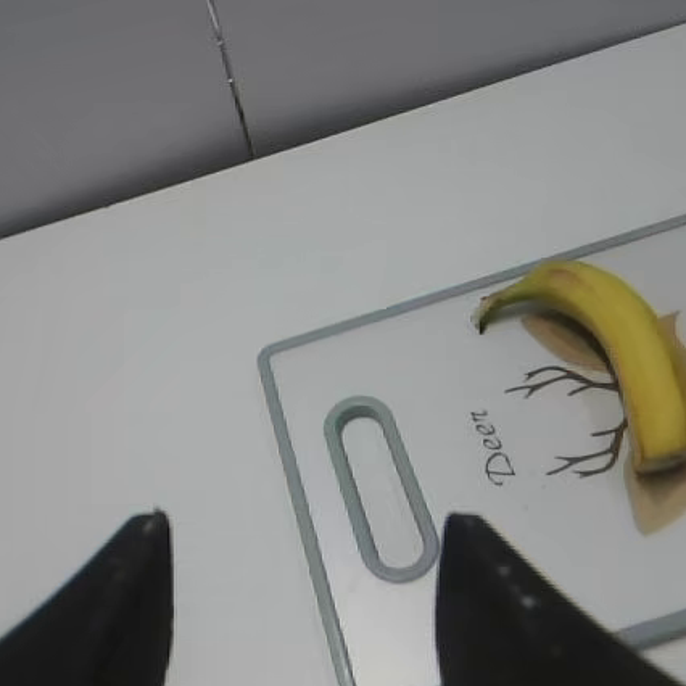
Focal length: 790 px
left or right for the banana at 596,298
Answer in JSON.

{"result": "right"}

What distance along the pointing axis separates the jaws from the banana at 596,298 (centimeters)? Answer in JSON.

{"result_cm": 31.8}

